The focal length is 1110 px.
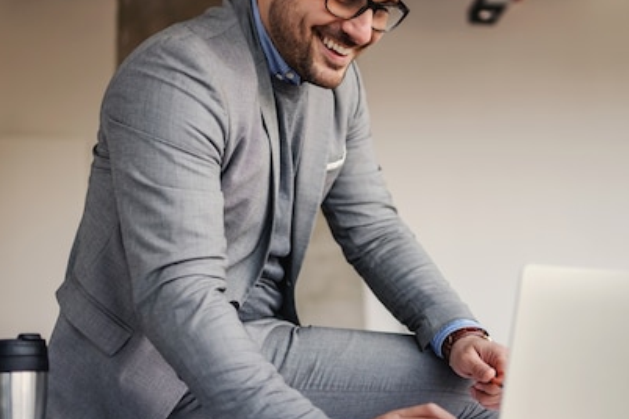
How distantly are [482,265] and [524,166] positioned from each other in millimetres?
580

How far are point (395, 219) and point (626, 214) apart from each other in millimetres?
4085

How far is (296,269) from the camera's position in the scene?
1.80 m

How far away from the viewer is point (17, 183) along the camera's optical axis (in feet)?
17.9

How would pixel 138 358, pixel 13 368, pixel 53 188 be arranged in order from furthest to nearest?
pixel 53 188
pixel 138 358
pixel 13 368

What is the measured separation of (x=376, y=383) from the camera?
5.54 feet

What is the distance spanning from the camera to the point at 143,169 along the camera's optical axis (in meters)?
1.43

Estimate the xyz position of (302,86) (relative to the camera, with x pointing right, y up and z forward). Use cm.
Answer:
(-2, 19, 175)

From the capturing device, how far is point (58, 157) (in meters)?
5.51

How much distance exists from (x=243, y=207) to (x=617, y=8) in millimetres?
4782

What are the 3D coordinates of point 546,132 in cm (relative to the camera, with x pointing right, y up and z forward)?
(123, 41, 583)

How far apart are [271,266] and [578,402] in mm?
783

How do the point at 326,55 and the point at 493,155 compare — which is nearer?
the point at 326,55

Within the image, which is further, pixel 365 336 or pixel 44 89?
pixel 44 89

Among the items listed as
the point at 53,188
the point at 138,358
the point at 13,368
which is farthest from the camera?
the point at 53,188

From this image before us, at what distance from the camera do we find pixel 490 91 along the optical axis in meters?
5.87

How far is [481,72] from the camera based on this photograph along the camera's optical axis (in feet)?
19.3

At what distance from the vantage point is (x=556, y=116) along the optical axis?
5.84 m

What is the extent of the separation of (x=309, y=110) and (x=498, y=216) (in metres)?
4.11

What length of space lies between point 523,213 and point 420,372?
417 cm

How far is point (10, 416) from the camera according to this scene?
1.30 metres

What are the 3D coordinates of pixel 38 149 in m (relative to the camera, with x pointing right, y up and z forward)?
(-1.35, 0.30, 5.52)

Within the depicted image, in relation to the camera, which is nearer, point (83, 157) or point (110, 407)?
point (110, 407)
